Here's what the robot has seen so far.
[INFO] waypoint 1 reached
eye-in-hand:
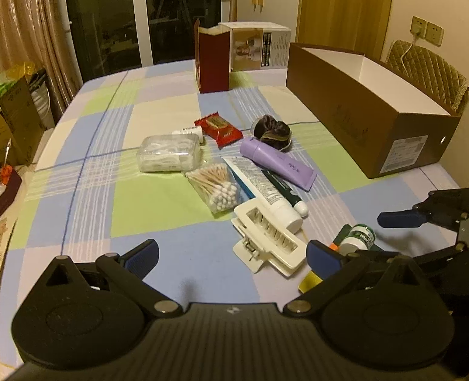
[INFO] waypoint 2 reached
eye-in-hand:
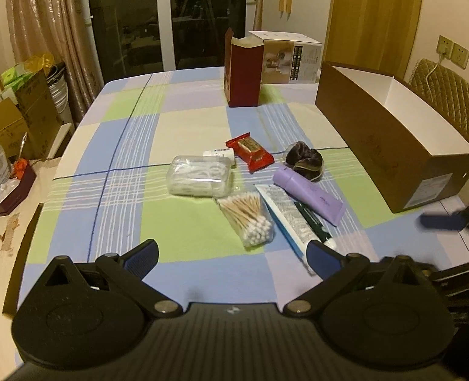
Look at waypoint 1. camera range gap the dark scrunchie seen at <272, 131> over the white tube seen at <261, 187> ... 0.07 metres
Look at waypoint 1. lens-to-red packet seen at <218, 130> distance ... 0.34 metres
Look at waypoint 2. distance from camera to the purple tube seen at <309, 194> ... 0.29 metres
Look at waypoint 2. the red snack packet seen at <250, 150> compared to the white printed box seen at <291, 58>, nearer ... the red snack packet
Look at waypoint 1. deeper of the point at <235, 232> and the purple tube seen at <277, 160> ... the purple tube seen at <277, 160>
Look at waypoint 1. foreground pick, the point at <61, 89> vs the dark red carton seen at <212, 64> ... the dark red carton seen at <212, 64>
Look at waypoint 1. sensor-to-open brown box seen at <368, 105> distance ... 0.26 metres
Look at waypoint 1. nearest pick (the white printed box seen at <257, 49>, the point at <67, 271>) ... the point at <67, 271>
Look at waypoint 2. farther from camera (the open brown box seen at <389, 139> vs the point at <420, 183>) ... the open brown box seen at <389, 139>
